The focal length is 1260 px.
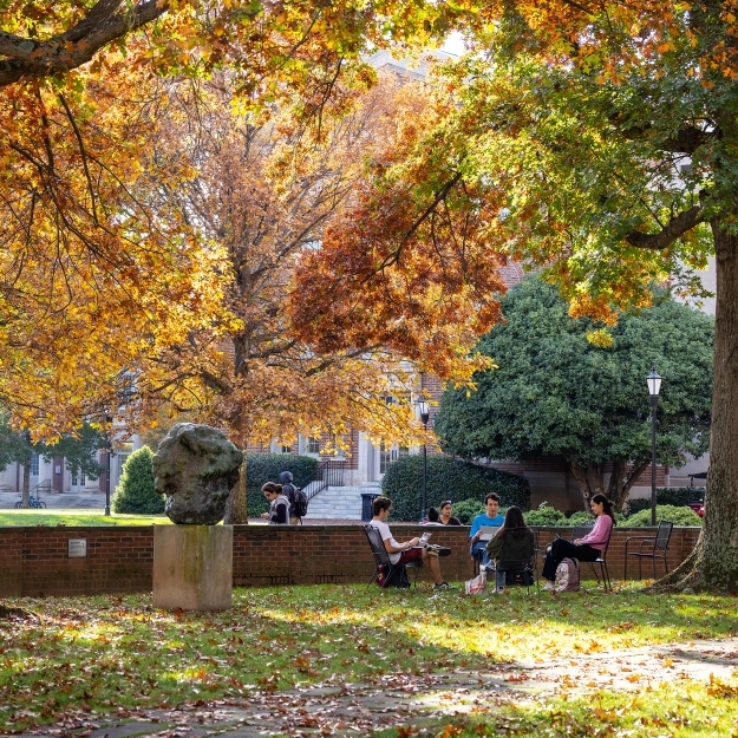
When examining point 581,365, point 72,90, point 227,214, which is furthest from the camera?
point 581,365

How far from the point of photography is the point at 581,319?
35963mm

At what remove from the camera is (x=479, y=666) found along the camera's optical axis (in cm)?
946

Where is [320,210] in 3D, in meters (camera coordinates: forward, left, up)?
(25.15, 0.96, 3.15)

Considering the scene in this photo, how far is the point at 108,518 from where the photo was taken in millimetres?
43121

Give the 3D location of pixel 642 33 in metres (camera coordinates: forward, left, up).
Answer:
(14.37, -3.13, 3.83)

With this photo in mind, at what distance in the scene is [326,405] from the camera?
23.3 metres

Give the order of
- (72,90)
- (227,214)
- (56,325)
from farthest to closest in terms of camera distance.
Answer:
(227,214) → (56,325) → (72,90)

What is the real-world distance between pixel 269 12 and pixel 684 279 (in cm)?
1309

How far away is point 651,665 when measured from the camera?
31.3 ft

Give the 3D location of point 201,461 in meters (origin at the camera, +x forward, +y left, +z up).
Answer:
(13.51, 1.79, -0.98)

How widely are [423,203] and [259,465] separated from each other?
27.5 m

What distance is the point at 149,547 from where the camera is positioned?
1696cm

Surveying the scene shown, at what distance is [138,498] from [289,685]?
3895 cm

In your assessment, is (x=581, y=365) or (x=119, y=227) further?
(x=581, y=365)

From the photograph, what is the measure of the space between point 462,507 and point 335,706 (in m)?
25.1

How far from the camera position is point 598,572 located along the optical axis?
21.0 m

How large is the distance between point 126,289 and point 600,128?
6.31 meters

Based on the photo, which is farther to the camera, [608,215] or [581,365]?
[581,365]

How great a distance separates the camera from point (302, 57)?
13.9 m

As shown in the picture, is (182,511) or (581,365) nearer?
(182,511)

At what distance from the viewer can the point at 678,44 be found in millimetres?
13367

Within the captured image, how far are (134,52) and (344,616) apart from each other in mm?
6740
